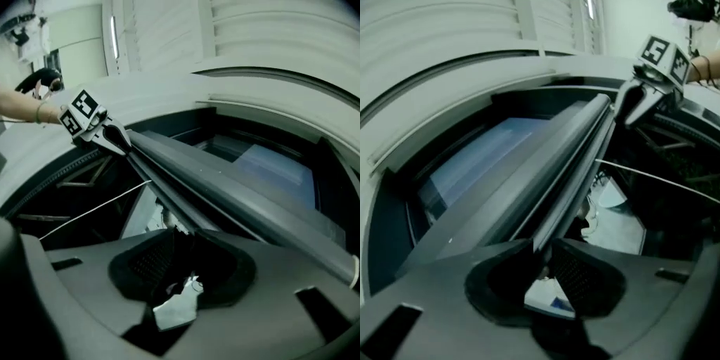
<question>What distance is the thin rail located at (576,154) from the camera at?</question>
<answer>about 17.9 cm</answer>
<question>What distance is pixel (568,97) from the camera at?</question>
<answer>about 44.0 cm</answer>
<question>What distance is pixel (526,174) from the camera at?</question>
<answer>about 13.8 cm</answer>
